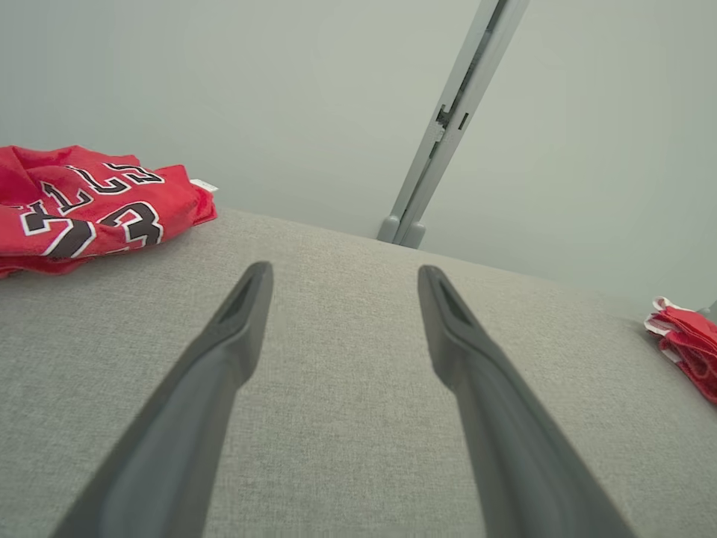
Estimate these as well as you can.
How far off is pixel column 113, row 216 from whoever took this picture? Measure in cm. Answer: 27.1 centimetres
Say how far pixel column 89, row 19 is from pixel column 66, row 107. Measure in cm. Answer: 16.9 centimetres
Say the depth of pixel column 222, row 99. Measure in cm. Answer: 65.9 centimetres
